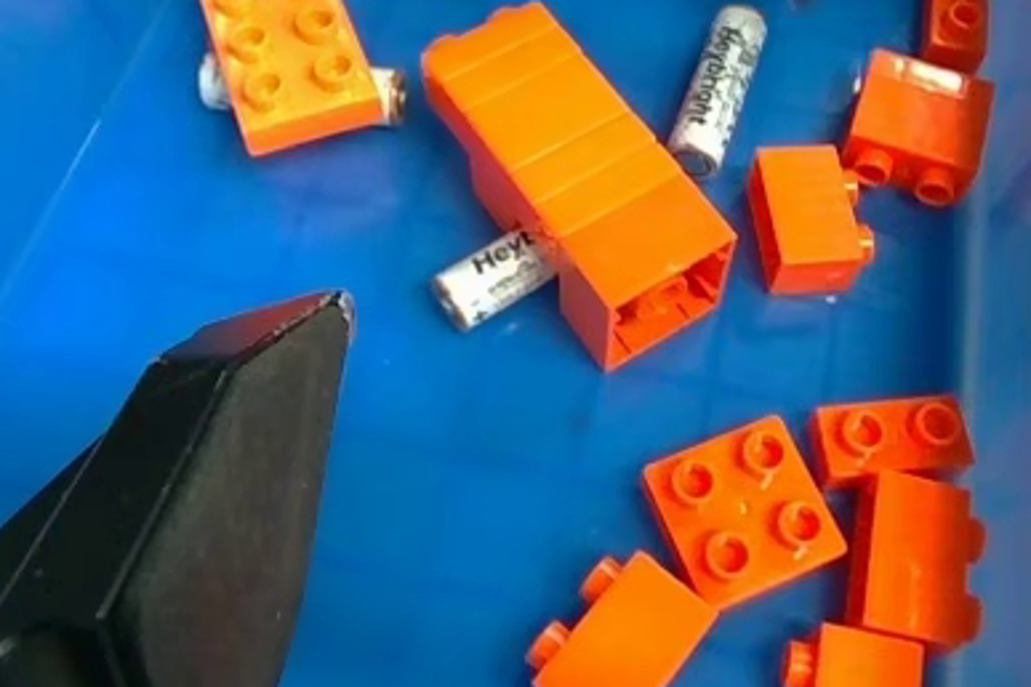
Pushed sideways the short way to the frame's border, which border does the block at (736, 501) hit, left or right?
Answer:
right
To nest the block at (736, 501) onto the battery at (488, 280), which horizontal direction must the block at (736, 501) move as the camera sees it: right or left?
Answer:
left
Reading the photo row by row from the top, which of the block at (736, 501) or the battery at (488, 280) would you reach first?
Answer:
the battery
